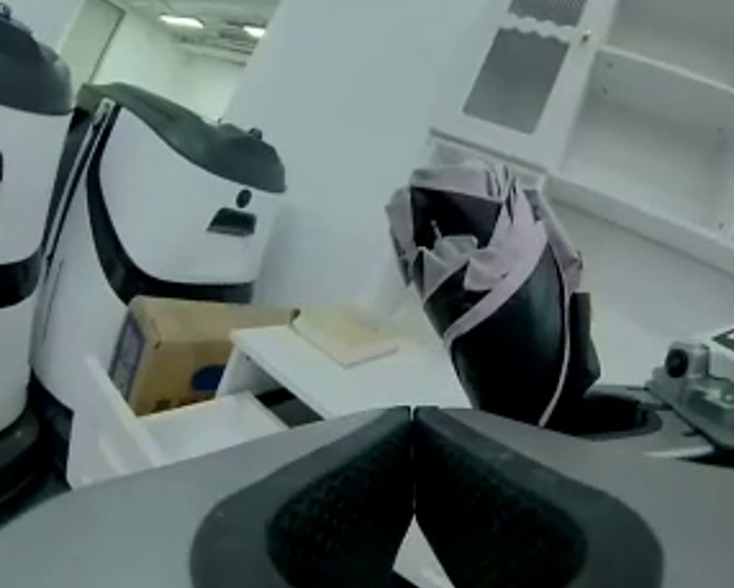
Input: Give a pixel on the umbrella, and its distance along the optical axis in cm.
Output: x=499, y=288, 15.9 cm
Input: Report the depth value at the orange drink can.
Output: I can't tell, because I don't see any orange drink can.
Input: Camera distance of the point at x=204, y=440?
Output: It's 69.3 cm away.
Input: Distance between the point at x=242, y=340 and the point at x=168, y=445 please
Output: The distance is about 21.8 cm.
